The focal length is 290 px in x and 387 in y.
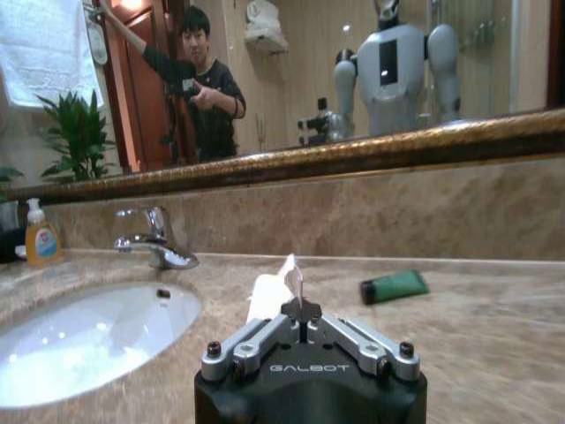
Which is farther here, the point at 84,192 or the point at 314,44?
the point at 314,44

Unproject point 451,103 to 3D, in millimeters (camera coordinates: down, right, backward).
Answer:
(-381, 747, -1281)

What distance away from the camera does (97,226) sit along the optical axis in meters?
0.928

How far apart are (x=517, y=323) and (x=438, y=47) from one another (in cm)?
114.2

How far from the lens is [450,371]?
11.67 inches

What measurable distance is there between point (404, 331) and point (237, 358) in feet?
0.974

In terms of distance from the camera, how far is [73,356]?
1.567 feet

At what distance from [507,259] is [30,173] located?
169.8 cm

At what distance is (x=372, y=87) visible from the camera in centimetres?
129.2

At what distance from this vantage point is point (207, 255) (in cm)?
73.1

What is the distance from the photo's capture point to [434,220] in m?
0.509

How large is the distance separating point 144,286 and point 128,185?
10.75 inches

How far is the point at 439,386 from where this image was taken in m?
0.284

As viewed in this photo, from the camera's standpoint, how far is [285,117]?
3.158 metres

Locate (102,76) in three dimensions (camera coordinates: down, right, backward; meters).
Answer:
(-0.613, -1.057, -1.659)

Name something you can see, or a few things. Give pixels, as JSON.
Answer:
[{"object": "flat white packet", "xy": [275, 286]}]

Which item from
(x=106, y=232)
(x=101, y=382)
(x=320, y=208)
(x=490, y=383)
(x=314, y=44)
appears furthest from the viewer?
(x=314, y=44)

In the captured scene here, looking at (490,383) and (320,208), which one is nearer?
(490,383)
